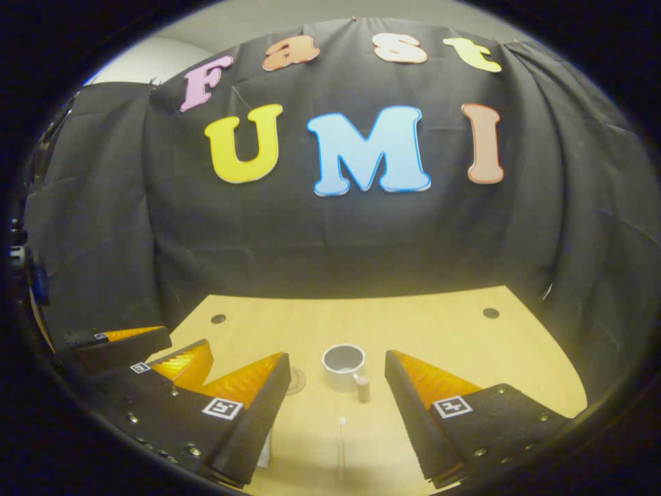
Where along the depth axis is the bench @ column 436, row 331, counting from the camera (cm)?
It's 48.8cm away.
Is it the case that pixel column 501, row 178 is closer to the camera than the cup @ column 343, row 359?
nope
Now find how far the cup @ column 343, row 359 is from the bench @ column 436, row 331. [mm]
Around 271mm.
